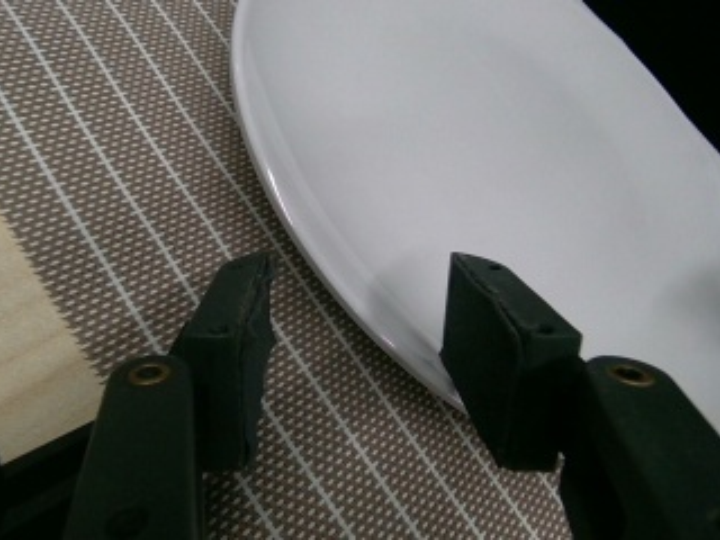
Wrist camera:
- Can you see whether the white plate near column 507, row 169 or the striped placemat near column 113, row 192 is farther from the camera?
- The white plate is the more distant one.
- Can you see whether the spot at pixel column 212, row 97 or the spot at pixel column 149, row 289 is farther from the camera?
- The spot at pixel column 212, row 97 is the more distant one.
- Can you see whether the spot at pixel column 106, row 208 or the spot at pixel column 545, row 163 is farther from the camera?
- The spot at pixel column 545, row 163 is the more distant one.
- Can you see whether the spot at pixel column 349, row 295 or the spot at pixel column 205, row 343 is farther from the camera?
- The spot at pixel column 349, row 295 is the more distant one.
- How far from the white plate near column 507, row 169 is the striped placemat near column 113, row 192? Round it.
- Around 13cm.
- If you measured straight from the spot at pixel column 349, row 295 to the spot at pixel column 212, row 97 with a ruler, what would you get? Round it.
- That's roughly 8cm.
- what is distance of the spot at pixel column 268, row 370 to the camera
Round it.
- Close to 11cm.
- What's the length of the vector from the spot at pixel column 268, row 370 to the spot at pixel column 149, row 289? Round it.
- 3cm
